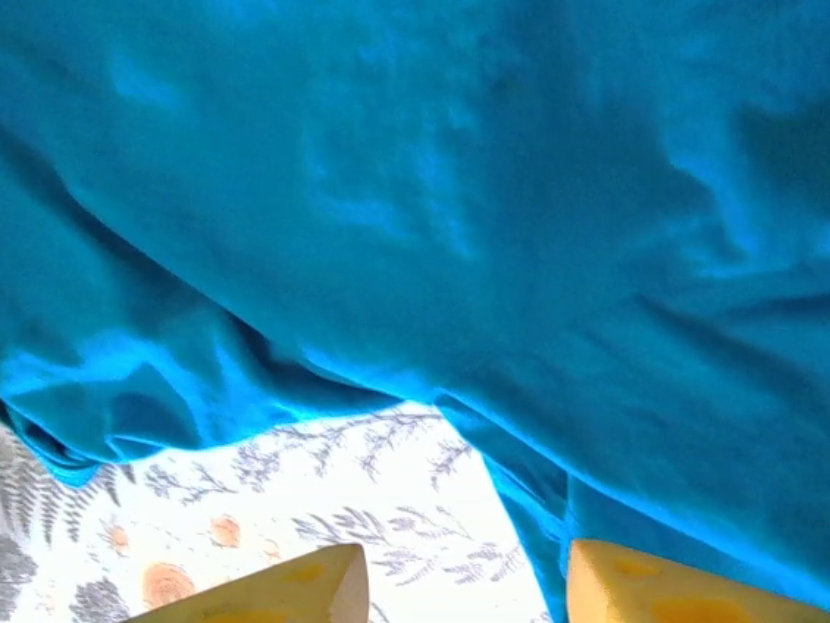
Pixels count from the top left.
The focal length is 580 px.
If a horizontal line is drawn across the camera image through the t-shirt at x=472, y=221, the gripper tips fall below it.
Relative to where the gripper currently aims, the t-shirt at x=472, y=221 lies 0.004 m right and 0.028 m up.
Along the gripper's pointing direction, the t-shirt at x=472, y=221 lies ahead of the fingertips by 0.132 m.
